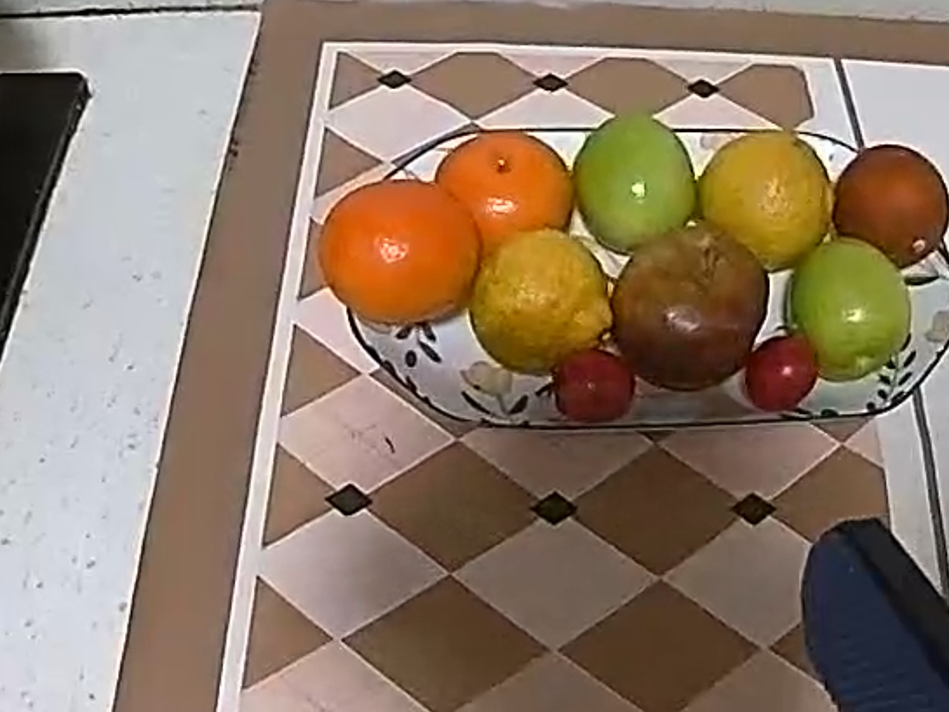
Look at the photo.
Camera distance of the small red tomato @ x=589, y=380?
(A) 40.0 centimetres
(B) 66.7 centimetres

(A) 40.0 centimetres

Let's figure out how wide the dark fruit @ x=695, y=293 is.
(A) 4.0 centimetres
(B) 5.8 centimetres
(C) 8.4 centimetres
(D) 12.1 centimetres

(B) 5.8 centimetres

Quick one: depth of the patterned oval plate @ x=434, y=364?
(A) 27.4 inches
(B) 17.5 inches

(B) 17.5 inches

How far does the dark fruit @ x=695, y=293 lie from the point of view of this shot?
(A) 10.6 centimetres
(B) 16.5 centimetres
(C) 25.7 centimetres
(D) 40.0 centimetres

(D) 40.0 centimetres

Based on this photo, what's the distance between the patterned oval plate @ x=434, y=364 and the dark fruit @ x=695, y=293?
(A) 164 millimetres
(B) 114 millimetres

(B) 114 millimetres

